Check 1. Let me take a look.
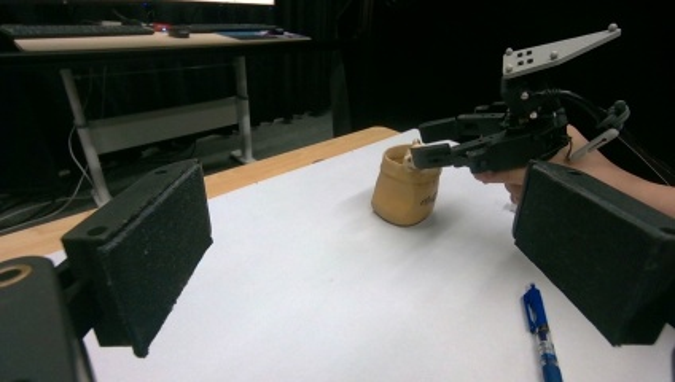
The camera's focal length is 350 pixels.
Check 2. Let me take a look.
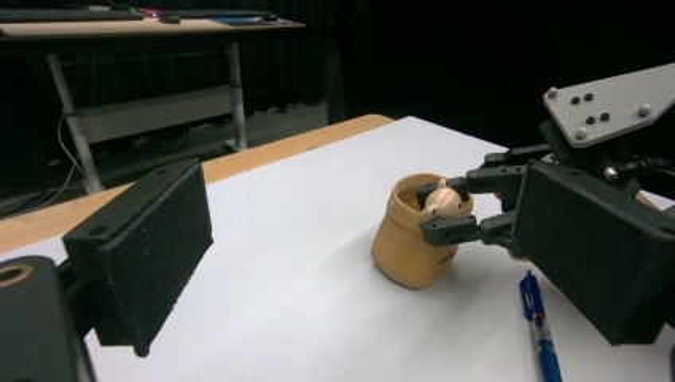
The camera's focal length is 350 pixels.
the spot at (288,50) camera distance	8ft
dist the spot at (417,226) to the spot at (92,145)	7ft
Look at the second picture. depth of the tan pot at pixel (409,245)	1ft
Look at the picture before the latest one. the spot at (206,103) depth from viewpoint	6ft
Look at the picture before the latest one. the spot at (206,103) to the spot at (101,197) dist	2ft
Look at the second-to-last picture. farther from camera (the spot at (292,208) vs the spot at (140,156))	the spot at (140,156)
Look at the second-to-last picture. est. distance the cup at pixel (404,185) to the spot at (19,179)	6ft
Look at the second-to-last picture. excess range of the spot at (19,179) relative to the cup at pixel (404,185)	3ft
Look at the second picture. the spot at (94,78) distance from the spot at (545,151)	7ft
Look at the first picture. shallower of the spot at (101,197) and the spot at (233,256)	the spot at (233,256)
